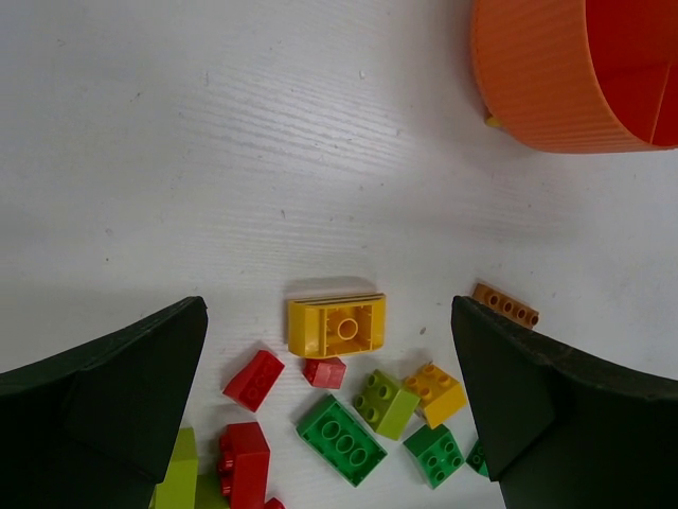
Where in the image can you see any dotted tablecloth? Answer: I can't see the dotted tablecloth here.
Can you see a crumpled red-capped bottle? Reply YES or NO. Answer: NO.
